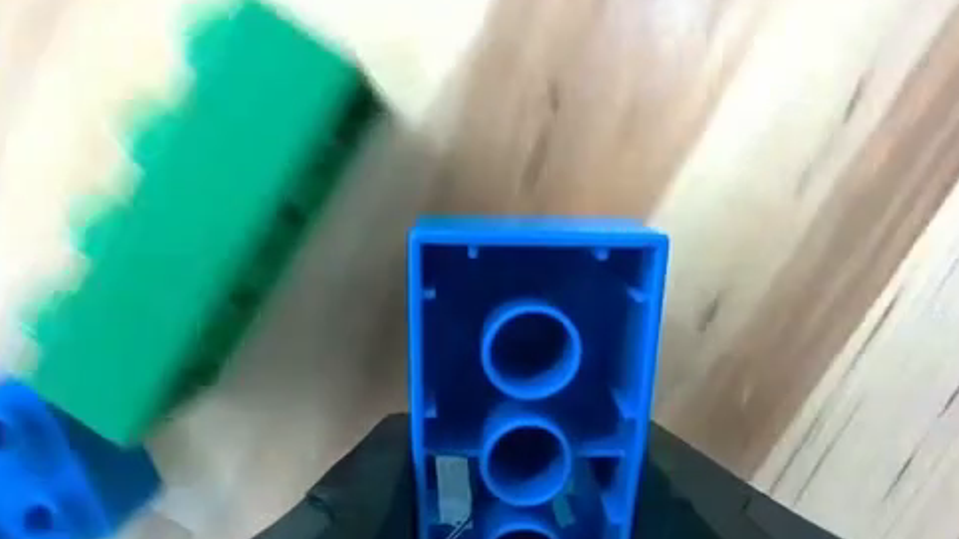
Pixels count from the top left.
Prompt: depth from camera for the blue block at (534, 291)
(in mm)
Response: The blue block at (534, 291) appears at a camera distance of 92 mm.

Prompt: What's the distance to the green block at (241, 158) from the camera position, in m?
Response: The green block at (241, 158) appears at a camera distance of 0.089 m.

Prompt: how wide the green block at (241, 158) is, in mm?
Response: The green block at (241, 158) is roughly 27 mm across.

